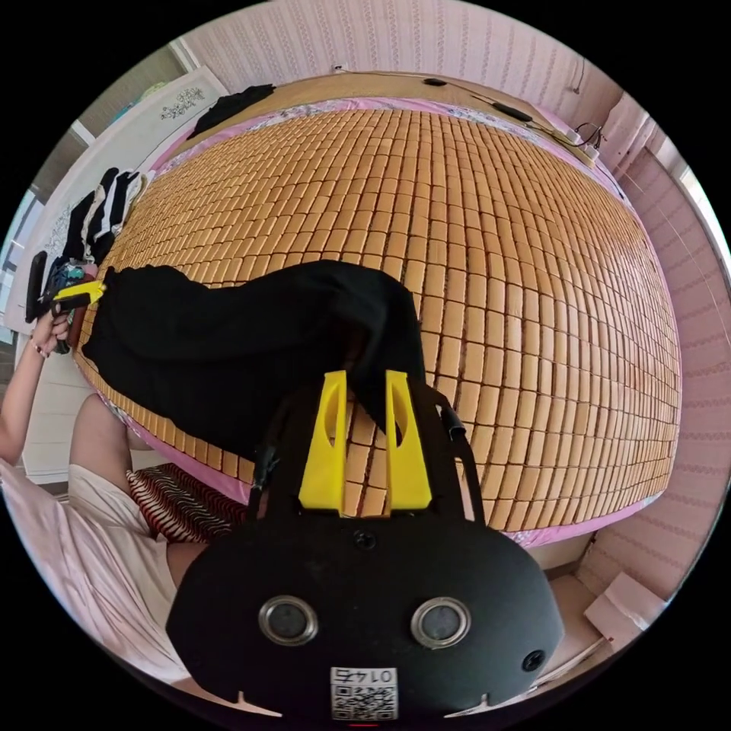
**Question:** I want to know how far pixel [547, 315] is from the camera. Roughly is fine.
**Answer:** 0.21 m.

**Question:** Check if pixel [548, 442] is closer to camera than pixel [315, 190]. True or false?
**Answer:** True.

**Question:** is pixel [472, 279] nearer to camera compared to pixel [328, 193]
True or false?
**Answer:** True.

